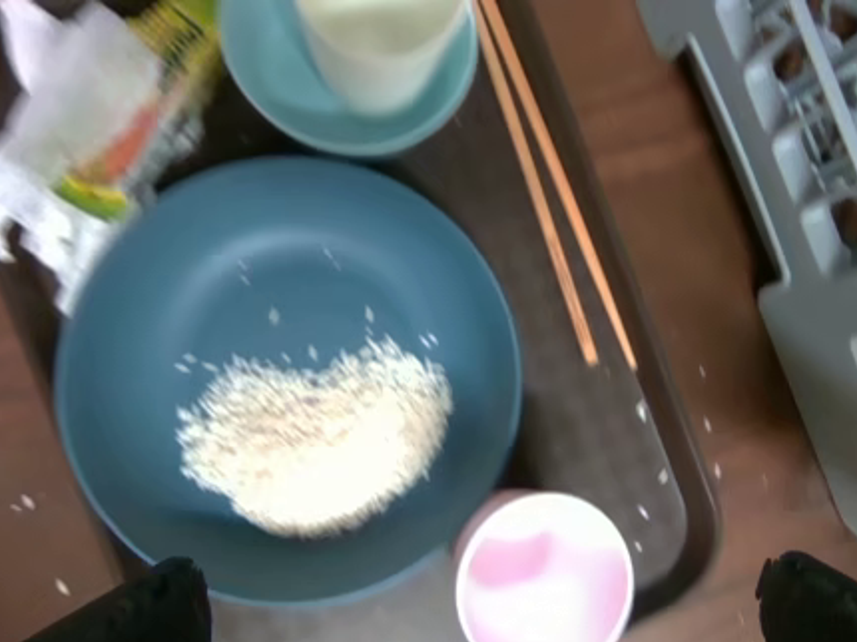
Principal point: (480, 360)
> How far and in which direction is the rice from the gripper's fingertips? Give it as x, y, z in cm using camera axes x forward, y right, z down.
23.3, -8.6, 0.7
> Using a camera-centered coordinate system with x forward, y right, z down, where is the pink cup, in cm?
30.1, 3.0, 10.4
